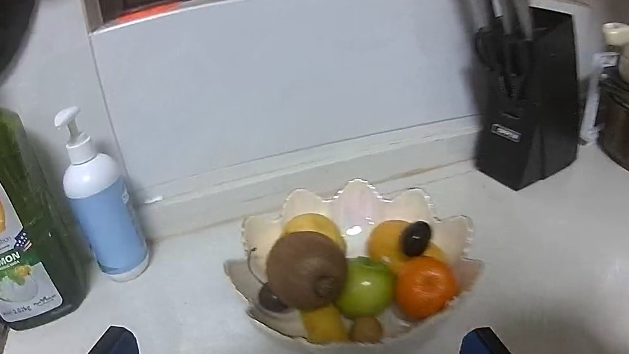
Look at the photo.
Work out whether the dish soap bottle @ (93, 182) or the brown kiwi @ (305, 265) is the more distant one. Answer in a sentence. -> For the dish soap bottle @ (93, 182) versus the brown kiwi @ (305, 265), the deeper object is the dish soap bottle.
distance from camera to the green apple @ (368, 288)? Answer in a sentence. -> From the viewpoint of this photo, the green apple @ (368, 288) is 0.28 meters away.
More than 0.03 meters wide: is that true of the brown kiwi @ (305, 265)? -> Yep.
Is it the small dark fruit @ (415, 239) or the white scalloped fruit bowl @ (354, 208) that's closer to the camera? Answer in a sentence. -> Of the small dark fruit @ (415, 239) and the white scalloped fruit bowl @ (354, 208), the shallower in depth is the small dark fruit.
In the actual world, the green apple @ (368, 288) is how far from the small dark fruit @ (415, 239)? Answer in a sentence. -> A string stretched from the green apple @ (368, 288) to the small dark fruit @ (415, 239) would measure 0.05 meters.
